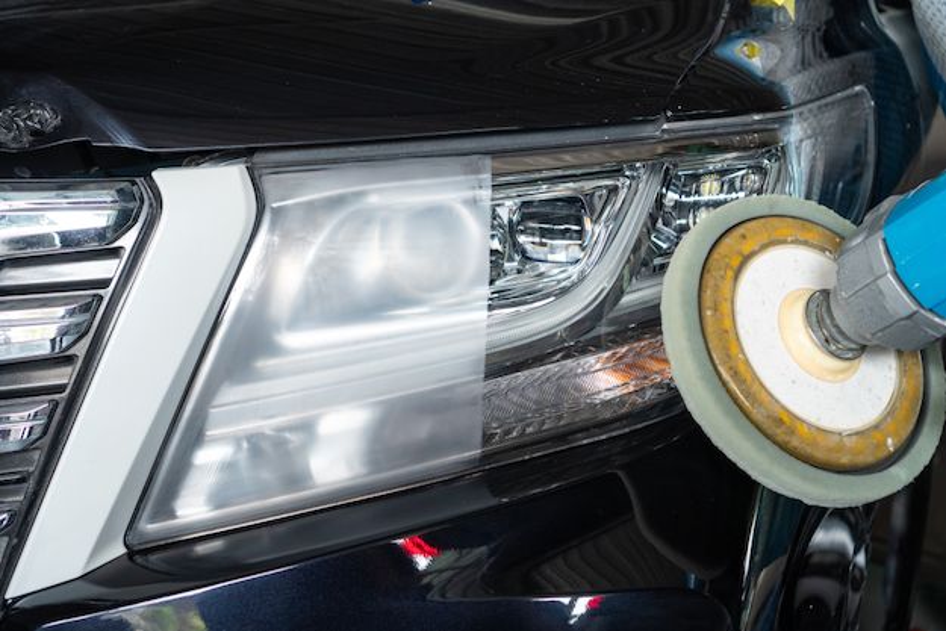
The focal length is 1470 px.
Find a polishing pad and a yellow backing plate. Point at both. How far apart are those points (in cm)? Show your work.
Polishing pad: pixel (786, 366), depth ≈ 87.0 cm
Yellow backing plate: pixel (757, 392), depth ≈ 85.4 cm
Gap in the image plane ≈ 2.5 cm
Depth gap = 87.0 - 85.4 = 1.6 cm
Distance = √(gap in the image plane² + depth gap²) = √(2.5² + 1.6²) = 3.0 cm
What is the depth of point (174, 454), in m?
0.837
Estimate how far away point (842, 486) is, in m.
0.862
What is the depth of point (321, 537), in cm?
84.4
